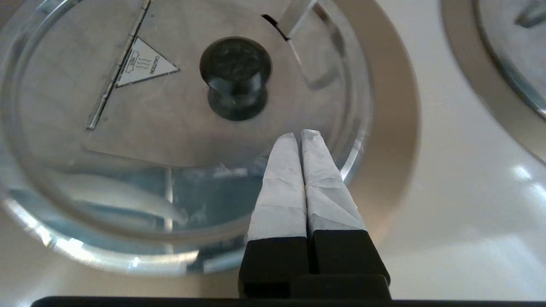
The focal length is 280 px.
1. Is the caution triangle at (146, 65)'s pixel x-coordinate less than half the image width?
yes
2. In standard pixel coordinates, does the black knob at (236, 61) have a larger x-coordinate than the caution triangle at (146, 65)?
yes
